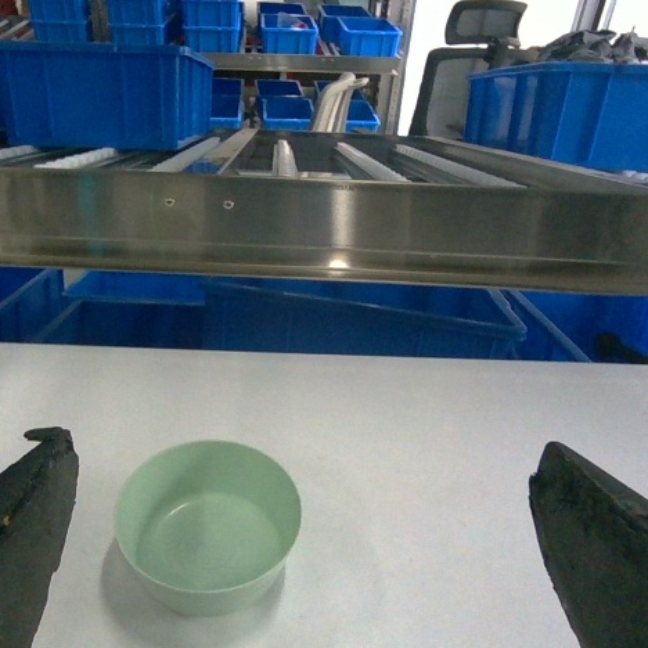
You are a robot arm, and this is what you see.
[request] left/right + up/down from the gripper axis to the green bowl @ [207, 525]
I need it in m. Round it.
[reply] 0.05 m left, then 0.25 m down
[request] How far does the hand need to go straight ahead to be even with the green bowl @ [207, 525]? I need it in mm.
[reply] ~193 mm
